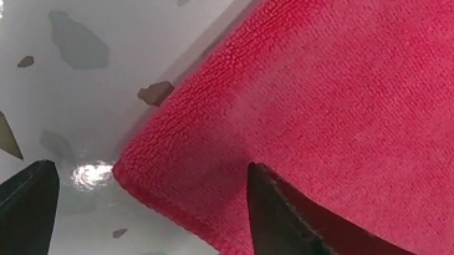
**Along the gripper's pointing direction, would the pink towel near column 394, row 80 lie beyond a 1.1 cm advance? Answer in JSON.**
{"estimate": true}

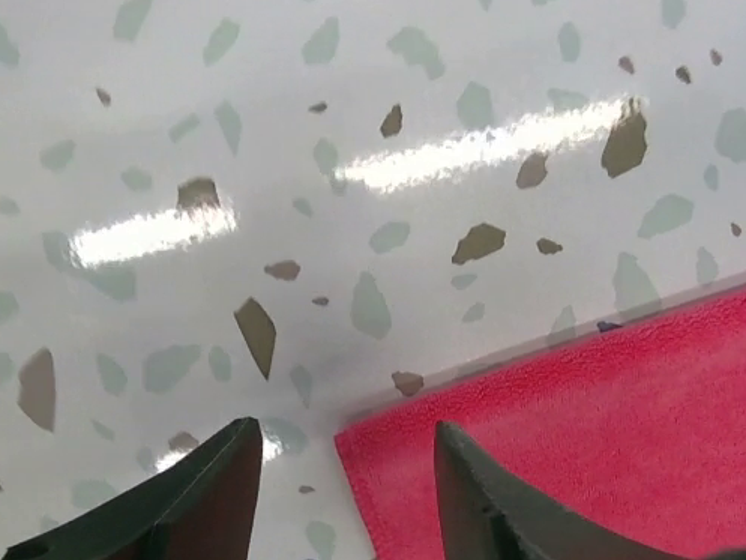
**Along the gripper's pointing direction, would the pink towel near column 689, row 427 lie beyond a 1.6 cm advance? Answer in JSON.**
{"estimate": true}

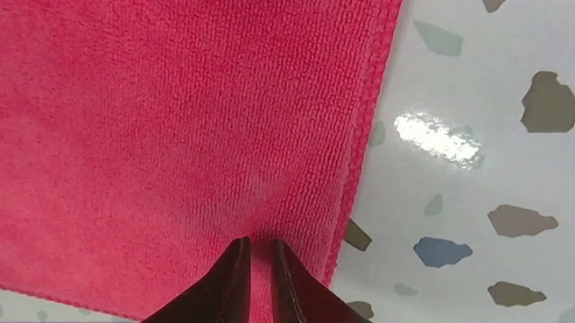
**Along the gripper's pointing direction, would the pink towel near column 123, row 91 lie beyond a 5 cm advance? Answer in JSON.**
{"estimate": false}

